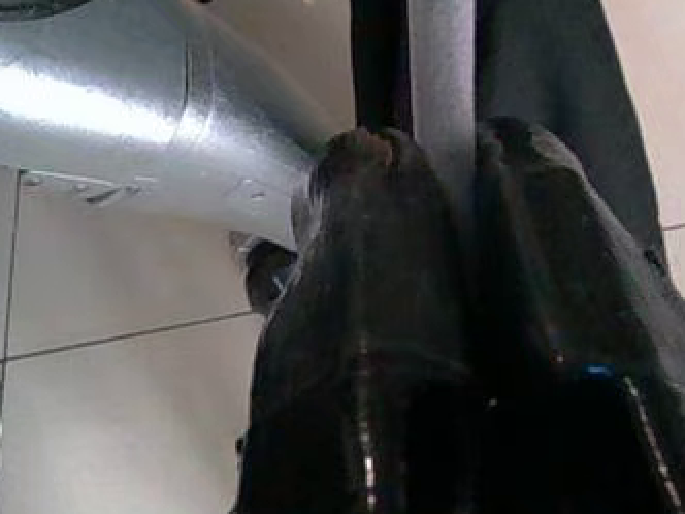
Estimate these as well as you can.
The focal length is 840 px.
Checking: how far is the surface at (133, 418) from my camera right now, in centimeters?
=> Approx. 86cm.
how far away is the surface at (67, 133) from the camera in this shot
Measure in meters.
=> Approx. 0.32m.
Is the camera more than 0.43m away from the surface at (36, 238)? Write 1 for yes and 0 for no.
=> 1
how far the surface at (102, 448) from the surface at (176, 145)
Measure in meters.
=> Approx. 0.60m.
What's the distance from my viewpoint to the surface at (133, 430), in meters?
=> Approx. 0.86m.
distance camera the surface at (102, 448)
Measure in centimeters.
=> Approx. 86cm.
